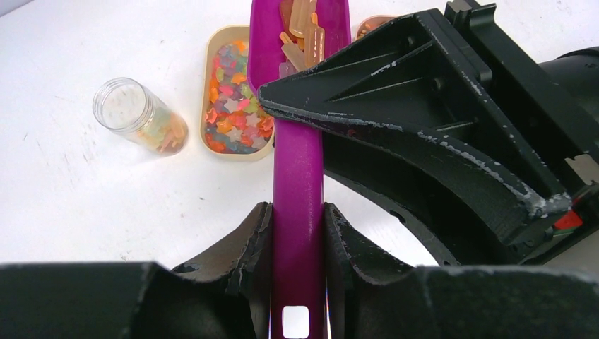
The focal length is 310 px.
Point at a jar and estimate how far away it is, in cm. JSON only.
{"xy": [141, 123], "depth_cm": 34.2}
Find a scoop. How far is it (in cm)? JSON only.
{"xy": [296, 169], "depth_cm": 13.1}
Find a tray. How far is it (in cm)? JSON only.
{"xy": [205, 70], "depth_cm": 42.2}
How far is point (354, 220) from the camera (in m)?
0.426
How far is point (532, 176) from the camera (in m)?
0.083
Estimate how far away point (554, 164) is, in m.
0.093
